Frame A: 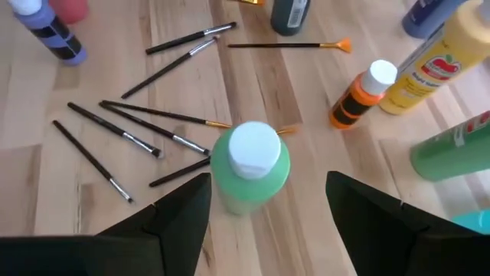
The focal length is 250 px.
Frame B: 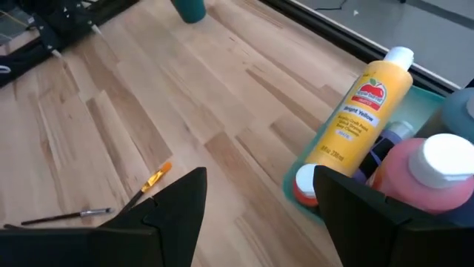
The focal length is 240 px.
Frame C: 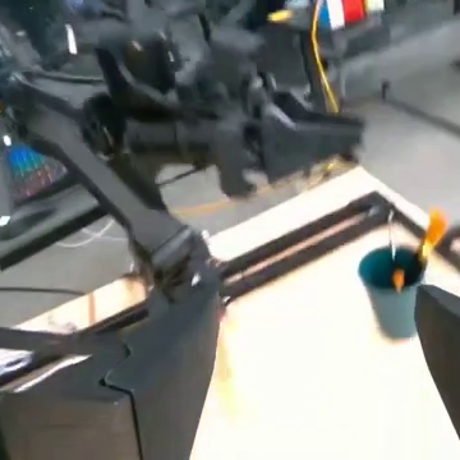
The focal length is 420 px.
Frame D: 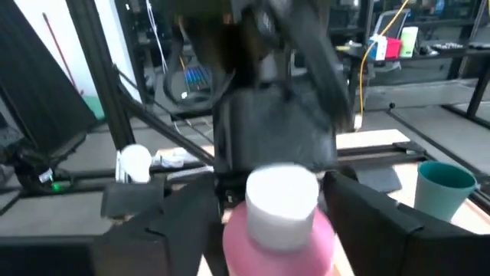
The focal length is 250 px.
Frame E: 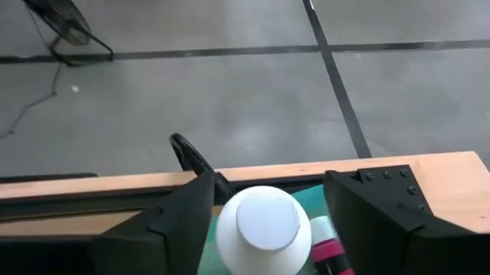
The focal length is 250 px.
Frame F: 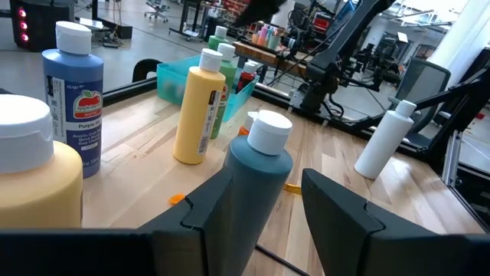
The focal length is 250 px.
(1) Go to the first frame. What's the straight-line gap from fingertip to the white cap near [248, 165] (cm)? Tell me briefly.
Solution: About 2.3cm straight-line.
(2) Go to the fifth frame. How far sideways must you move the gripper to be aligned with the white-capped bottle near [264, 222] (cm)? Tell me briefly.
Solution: 0.5cm to the left, roughly.
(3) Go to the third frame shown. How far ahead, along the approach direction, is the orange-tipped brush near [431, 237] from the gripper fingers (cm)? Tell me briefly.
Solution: Approximately 32.7cm.
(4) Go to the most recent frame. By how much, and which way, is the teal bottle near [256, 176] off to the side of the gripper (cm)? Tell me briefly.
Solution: For the teal bottle near [256, 176]: 0.4cm to the left.
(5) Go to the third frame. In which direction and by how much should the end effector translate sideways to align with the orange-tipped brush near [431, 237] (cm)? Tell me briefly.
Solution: Probably 14.9cm to the right.
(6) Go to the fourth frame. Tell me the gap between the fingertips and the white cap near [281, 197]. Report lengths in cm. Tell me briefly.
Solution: 1.4cm from the fingertips.
